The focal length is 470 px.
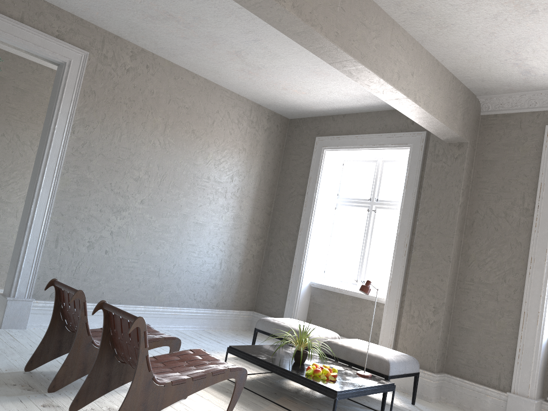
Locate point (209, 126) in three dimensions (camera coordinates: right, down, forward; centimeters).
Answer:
(-114, -106, 635)

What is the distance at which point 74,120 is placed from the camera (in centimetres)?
508

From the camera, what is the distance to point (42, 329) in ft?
16.1

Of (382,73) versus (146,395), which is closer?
(146,395)

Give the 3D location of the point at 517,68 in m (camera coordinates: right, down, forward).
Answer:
(2.08, -1.27, 4.42)

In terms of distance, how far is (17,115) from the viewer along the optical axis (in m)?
6.78

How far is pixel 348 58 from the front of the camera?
11.8 feet

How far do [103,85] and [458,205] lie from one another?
4116mm

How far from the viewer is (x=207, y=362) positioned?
3.45m

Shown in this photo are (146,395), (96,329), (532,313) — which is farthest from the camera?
(532,313)

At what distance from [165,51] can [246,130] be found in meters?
1.68

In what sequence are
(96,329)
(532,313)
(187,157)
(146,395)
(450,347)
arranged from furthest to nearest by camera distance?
(187,157) → (450,347) → (532,313) → (96,329) → (146,395)

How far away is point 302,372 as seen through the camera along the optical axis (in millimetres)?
3920

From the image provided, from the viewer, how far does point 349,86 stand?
5.64m

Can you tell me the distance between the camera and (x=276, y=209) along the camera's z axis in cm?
723

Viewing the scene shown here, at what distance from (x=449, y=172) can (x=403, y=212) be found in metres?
0.77

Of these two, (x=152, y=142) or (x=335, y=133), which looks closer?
(x=152, y=142)

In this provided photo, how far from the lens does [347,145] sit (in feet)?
21.3

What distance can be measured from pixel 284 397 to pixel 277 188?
374 cm

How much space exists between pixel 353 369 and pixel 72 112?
3.89m

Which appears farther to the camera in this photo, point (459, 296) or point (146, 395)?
point (459, 296)

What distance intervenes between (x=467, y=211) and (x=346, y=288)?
2.07 metres

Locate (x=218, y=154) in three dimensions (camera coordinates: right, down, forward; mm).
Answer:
(-1039, -692, 6490)
